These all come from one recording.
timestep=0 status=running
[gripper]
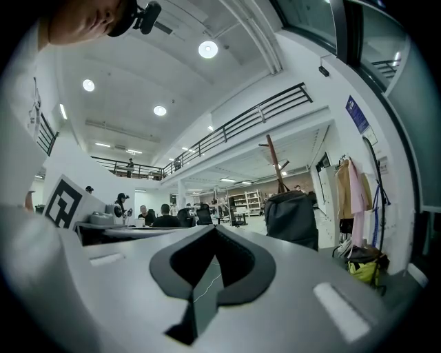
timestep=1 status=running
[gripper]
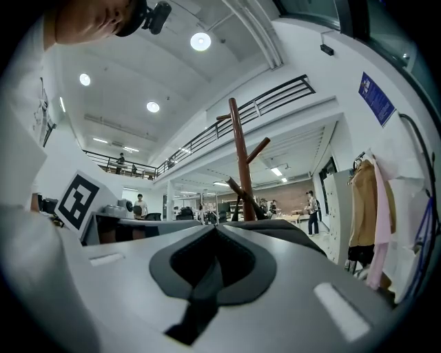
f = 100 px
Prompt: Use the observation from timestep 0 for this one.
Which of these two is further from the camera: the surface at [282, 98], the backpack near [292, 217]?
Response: surface at [282, 98]

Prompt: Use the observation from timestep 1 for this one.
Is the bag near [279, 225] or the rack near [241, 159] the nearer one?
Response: bag

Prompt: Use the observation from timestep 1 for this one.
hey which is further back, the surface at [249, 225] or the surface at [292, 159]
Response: surface at [292, 159]

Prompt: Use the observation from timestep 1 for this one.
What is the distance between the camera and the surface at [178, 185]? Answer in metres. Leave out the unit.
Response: 4.82

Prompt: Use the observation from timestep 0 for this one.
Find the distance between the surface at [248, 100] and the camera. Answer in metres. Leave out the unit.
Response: 2.90

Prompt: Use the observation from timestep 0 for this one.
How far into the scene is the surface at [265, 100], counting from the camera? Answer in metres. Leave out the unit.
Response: 2.47

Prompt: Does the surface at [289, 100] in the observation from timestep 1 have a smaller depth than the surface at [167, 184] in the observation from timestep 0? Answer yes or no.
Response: yes

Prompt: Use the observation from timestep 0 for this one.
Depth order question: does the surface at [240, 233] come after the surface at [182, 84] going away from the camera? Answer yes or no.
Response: no

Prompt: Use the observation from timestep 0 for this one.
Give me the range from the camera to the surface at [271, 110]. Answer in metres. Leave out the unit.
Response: 2.33

